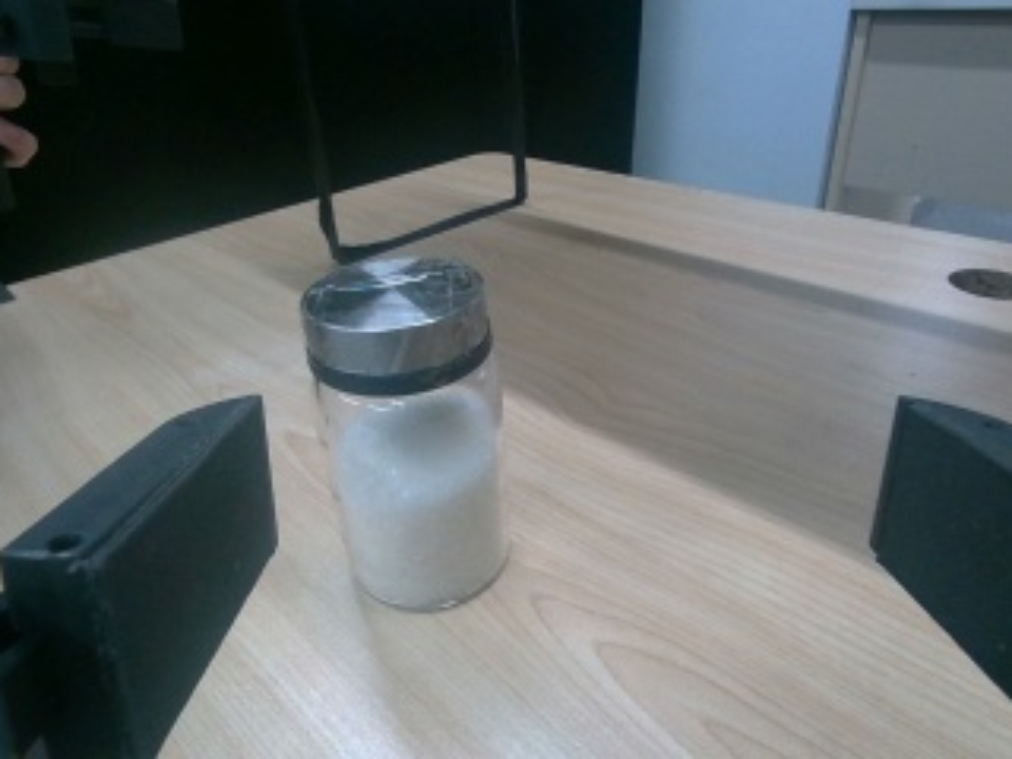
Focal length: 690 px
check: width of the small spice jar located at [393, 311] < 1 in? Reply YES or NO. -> NO
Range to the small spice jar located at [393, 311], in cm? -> 20.7
